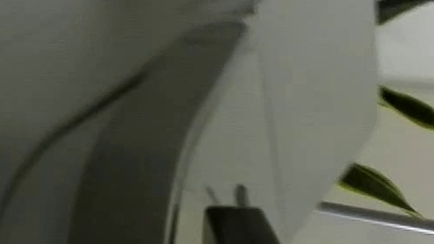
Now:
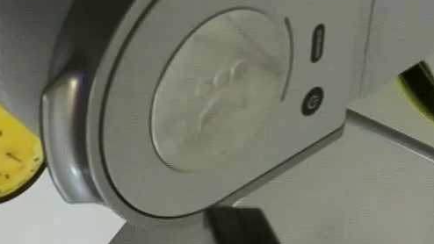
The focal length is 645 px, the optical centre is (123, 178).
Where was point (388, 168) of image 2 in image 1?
[313, 227]
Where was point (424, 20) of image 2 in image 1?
[337, 128]
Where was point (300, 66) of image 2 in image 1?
hidden
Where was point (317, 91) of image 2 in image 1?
hidden
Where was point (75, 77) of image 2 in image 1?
out of view
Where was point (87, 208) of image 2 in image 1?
out of view
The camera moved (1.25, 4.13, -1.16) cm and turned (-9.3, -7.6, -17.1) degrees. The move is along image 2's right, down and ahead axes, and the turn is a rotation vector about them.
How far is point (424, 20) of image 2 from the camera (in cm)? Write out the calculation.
In image 1: (337, 128)
Lens distortion: small
Corrected for the turn = (337, 128) rotated by (9.3, 7.6, 17.1) degrees = (463, 100)
Parallax in y = 100 - 20 = 80 px
Pixels from centre = 100 - 178 = -78 px
Depth = (focal length * move down - pixels from centre * move ahead) / parallax = (645 * 4.13 - (-78) * (-1.16)) / 80 = (2663.85 - 90.48) / 80 = 2573.37 / 80 = 32.2 cm
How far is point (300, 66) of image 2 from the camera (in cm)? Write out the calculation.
In image 1: hidden, so can't triangulate
Estimated depth ≈ 25.6 cm
